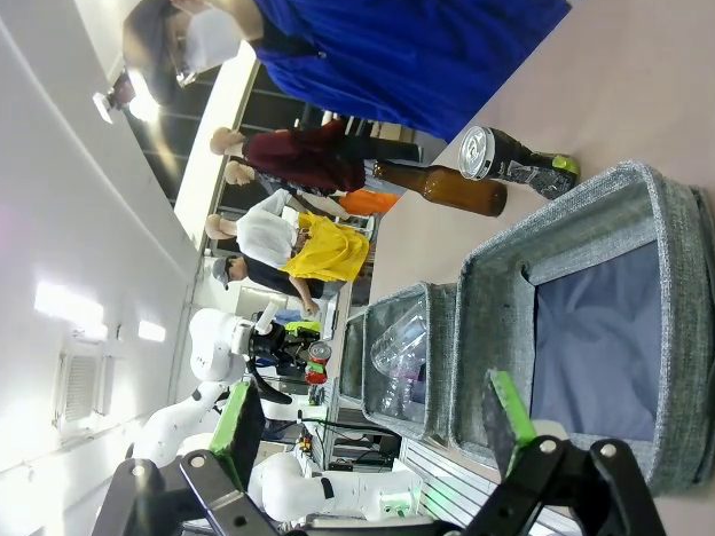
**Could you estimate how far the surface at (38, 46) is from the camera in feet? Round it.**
~5 ft

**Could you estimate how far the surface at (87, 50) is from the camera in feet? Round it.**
~7 ft

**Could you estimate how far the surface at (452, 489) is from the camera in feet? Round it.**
~3 ft

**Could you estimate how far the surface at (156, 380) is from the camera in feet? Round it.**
~14 ft

